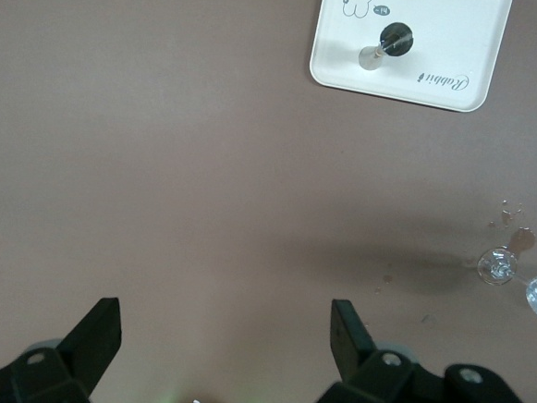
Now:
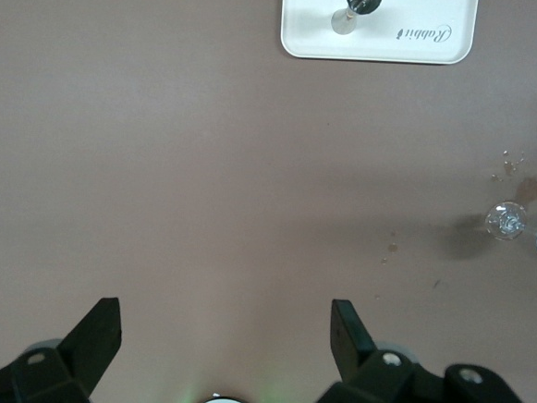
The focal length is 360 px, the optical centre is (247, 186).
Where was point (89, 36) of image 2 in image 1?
[125, 35]
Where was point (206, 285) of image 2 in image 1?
[203, 291]
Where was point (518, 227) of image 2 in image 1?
[509, 274]
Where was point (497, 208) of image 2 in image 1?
[491, 253]
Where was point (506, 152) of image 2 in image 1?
[505, 202]
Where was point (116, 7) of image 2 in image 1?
[156, 12]
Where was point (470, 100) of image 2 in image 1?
[478, 148]
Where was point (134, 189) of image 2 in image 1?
[146, 188]
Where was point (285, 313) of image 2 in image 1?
[275, 329]
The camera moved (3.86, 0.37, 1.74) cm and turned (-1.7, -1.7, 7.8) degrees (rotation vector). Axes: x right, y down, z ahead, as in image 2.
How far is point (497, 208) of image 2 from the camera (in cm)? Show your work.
In image 1: (491, 253)
Lens distortion: small
Without the rotation = (491, 253) rotated by (1.7, 1.7, -7.8) degrees = (512, 208)
Disparity in x = 512 - 497 = 15 px
Pixels from centre = 512 - 247 = 265 px
Depth = (focal length · move right - pixels from centre · move ahead) / disparity = (360 · 3.86 - 265 · 1.74) / 15 = (1389.6 - 461.1) / 15 = 928.5 / 15 = 61.9 cm
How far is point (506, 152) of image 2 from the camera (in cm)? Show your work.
In image 1: (505, 202)
Lens distortion: small
Without the rotation = (505, 202) rotated by (1.7, 1.7, -7.8) degrees = (521, 155)
Disparity in x = 521 - 506 = 15 px
Pixels from centre = 521 - 247 = 274 px
Depth = (focal length · move right - pixels from centre · move ahead) / disparity = (360 · 3.86 - 274 · 1.74) / 15 = (1389.6 - 476.76) / 15 = 912.84 / 15 = 60.9 cm
